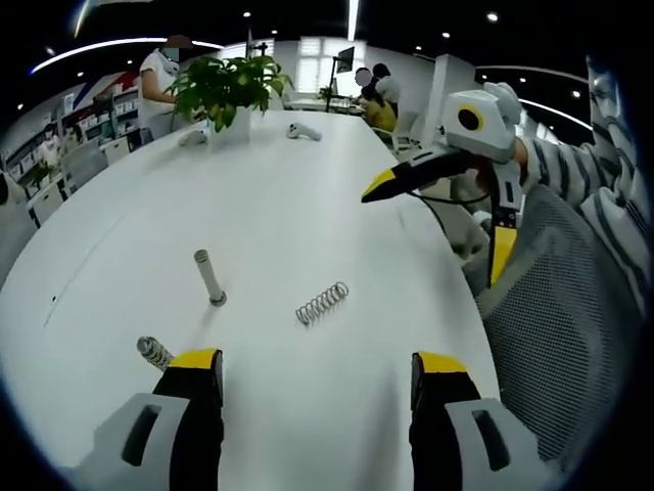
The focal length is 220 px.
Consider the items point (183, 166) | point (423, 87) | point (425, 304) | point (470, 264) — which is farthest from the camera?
point (423, 87)

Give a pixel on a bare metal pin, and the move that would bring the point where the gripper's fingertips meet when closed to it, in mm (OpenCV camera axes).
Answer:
(209,276), offset (-95, -41, 44)

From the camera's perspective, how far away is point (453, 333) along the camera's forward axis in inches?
6.94

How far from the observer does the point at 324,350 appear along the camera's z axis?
162 millimetres

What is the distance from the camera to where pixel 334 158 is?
20.31 inches

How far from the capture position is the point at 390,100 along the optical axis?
2.158 m

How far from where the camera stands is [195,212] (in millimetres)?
291

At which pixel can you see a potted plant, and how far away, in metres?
(231, 88), 0.432 metres

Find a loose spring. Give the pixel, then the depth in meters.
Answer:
[322,303], 0.195 meters

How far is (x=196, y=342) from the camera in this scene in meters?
0.151

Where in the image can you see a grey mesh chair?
(553, 338)

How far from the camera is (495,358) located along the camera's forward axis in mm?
177

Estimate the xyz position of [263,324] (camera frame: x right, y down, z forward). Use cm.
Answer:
(-5.0, 5.9, 17.4)

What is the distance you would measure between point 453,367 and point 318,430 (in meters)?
0.099

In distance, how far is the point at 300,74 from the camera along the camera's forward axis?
3.736m

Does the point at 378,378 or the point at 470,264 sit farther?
the point at 470,264

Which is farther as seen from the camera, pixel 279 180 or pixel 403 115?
pixel 403 115

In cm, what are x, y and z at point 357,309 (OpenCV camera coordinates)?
(3.2, 5.0, 19.4)

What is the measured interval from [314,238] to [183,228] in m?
0.188

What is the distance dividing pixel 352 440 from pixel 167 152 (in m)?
0.898

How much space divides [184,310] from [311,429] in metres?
0.152
